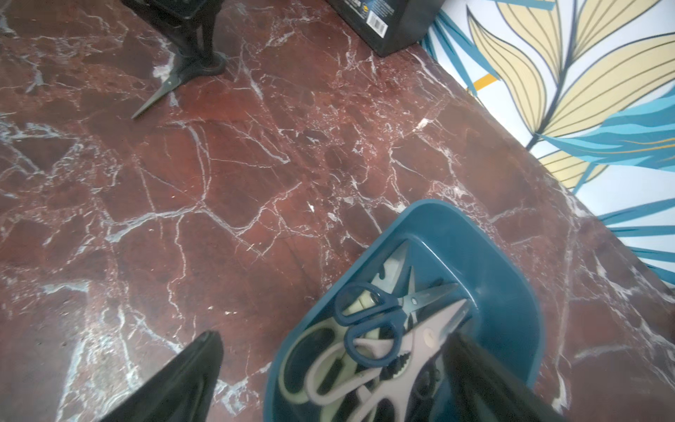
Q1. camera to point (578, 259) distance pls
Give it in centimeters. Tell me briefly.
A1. Maybe 36.0 centimeters.

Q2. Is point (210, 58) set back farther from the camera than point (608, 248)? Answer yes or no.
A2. no

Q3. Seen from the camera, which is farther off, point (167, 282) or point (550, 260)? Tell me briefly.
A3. Point (550, 260).

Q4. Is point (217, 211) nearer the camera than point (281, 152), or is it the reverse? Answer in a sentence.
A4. Point (217, 211) is the nearer one.

